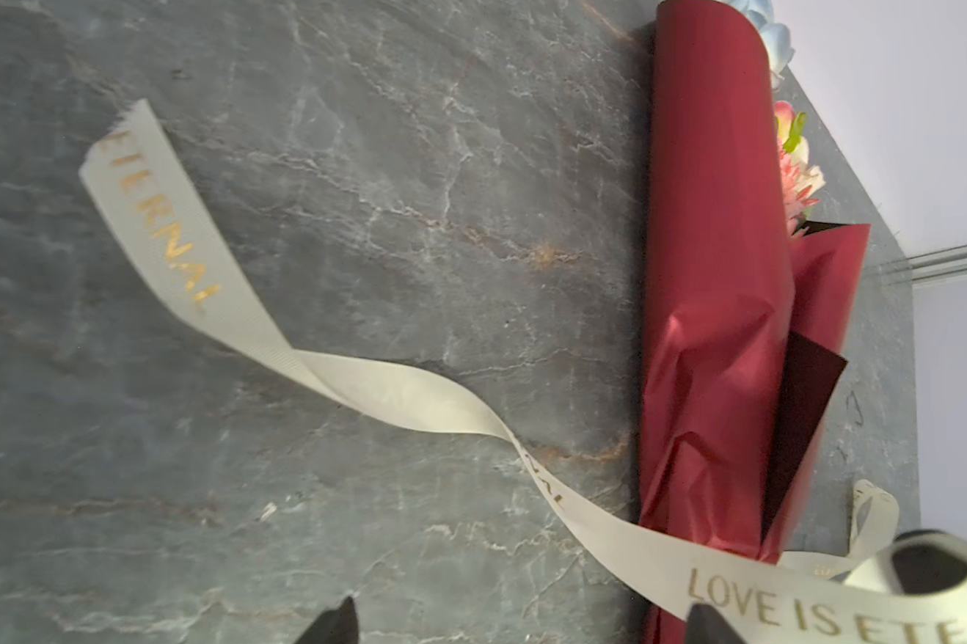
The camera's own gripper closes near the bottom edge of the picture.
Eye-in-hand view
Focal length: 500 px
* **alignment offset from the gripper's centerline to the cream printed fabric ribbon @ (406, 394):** 41 mm left, then 20 mm down.
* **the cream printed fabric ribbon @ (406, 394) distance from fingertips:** 129 mm.
